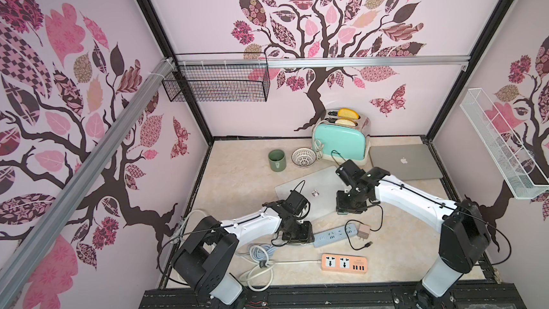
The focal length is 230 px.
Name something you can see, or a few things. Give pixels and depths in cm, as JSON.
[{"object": "pink charger plug", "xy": [363, 231], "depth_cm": 88.9}, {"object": "white patterned small bowl", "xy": [302, 157], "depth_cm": 113.2}, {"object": "yellow bread slice", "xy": [345, 112], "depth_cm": 106.5}, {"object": "green ceramic mug", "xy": [277, 157], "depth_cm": 108.5}, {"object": "white toaster cord", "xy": [318, 146], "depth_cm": 104.3}, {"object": "orange power strip", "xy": [335, 262], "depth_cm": 80.7}]
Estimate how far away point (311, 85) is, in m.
1.052
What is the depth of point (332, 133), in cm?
102.7
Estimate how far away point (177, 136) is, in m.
0.990
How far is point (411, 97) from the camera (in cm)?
110.8
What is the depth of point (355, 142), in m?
1.015
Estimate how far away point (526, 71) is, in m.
0.725
